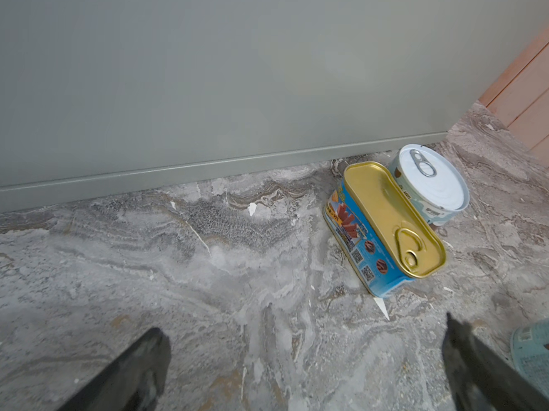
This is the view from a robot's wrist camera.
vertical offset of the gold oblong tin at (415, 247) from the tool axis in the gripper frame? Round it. down: 0.06 m
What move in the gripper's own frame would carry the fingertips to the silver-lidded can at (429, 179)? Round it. right: 0.12 m, down: 0.03 m, forward: 0.17 m
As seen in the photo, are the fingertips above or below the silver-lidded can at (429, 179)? below
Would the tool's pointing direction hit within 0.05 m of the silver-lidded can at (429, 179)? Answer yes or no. no
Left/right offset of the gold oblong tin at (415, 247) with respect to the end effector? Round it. right: 0.09 m
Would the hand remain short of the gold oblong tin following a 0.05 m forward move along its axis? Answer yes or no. yes
